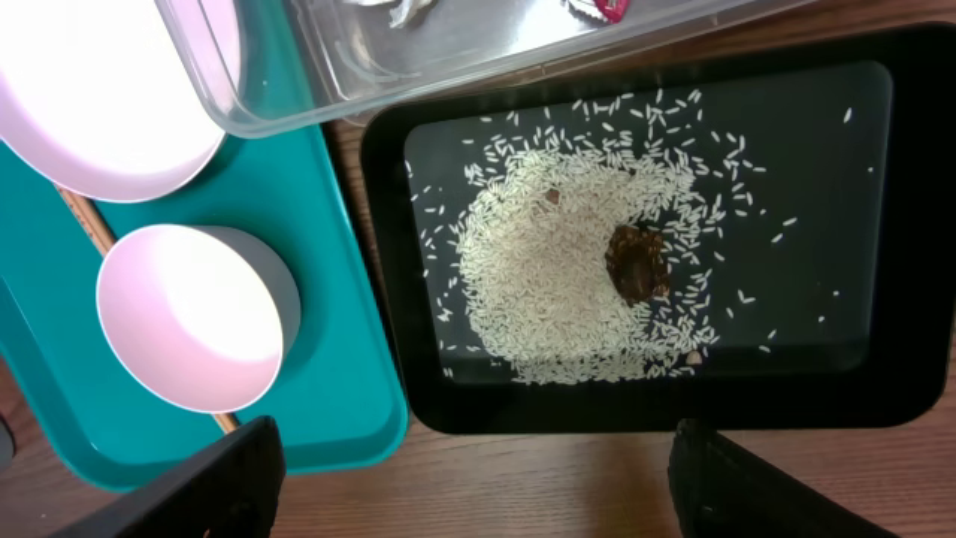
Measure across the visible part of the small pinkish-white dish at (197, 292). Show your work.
Physical size ≈ 11.7 cm
Edge pixels: (99, 313), (297, 324)
Size in the image = √((297 - 99)² + (324 - 313)²) = 198 px
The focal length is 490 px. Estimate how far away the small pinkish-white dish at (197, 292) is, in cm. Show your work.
Depth = focal length · physical size / size in the image = 490 · 11.7 / 198 = 29.0 cm
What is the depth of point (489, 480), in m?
0.34
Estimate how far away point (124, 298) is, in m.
0.29
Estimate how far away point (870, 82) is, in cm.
23.1
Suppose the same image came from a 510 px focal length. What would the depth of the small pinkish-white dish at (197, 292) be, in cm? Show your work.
Depth = focal length · physical size / size in the image = 510 · 11.7 / 198 = 30.1 cm
